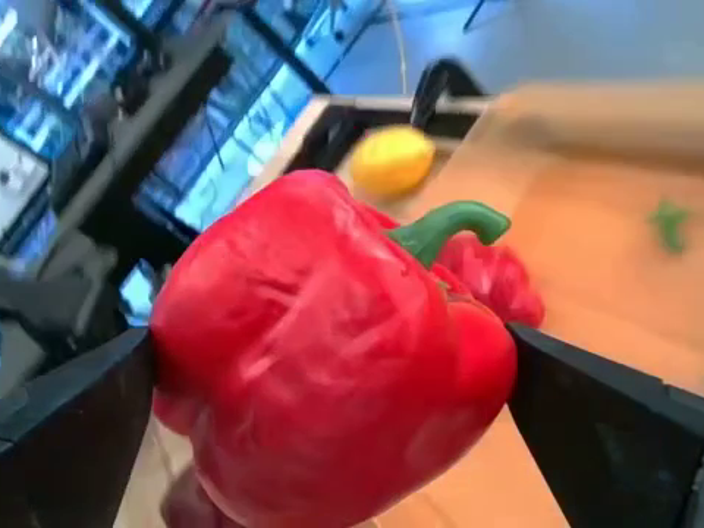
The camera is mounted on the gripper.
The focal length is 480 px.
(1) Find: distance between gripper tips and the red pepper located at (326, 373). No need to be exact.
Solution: 24 millimeters
